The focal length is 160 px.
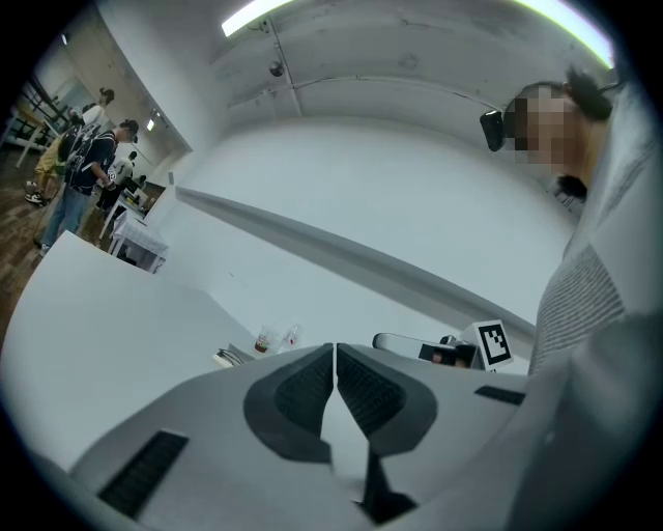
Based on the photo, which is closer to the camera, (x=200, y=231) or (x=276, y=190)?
(x=276, y=190)

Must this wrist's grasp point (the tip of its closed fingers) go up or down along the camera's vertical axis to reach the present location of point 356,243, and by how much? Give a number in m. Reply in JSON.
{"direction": "up", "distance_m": 0.168}

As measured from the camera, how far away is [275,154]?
131.0 cm

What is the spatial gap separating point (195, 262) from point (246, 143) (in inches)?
66.15

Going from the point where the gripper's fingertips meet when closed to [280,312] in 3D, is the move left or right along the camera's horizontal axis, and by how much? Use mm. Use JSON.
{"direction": "left", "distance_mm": 315}

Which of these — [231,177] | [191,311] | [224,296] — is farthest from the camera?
[231,177]

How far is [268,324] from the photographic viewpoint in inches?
34.20

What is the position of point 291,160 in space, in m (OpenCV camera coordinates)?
(-0.354, -0.925, 1.201)

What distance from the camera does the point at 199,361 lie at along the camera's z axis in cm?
37.4

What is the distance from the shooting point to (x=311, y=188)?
1001 millimetres

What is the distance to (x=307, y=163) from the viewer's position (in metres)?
1.135

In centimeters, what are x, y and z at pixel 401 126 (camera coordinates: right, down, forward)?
(72.2, -144.9, 122.1)

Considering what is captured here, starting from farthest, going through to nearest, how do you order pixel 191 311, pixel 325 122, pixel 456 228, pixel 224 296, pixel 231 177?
pixel 325 122 > pixel 231 177 > pixel 224 296 > pixel 456 228 > pixel 191 311

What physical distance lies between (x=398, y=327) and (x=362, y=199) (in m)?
0.750

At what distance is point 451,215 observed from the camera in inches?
29.91

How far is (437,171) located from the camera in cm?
90.3

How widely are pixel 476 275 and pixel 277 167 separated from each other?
160.9 cm

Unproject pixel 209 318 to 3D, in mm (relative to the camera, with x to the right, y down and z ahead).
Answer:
(-662, 291, 697)

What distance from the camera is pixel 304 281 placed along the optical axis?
3.053 ft

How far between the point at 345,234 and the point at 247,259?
75.3 centimetres

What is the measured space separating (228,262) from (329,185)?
96.1 centimetres

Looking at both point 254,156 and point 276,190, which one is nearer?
point 276,190

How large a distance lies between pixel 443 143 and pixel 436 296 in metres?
1.396

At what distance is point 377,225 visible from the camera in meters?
0.804

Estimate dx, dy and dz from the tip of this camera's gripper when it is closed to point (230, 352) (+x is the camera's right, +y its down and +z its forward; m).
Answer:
(-0.406, 0.289, 0.395)

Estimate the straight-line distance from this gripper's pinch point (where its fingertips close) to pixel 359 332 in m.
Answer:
0.740
